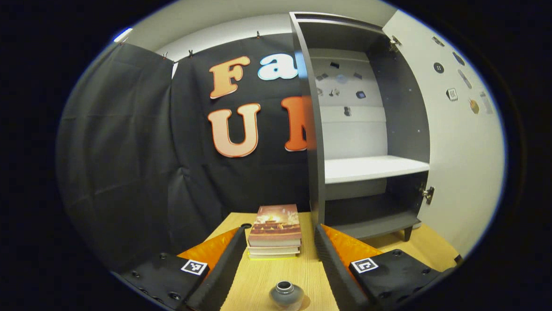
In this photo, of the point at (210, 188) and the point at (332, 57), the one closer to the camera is the point at (332, 57).
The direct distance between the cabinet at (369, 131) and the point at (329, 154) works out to 21.7 centimetres.
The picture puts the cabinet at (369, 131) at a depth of 55.0 centimetres.
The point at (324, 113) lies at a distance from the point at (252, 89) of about 45.6 centimetres.
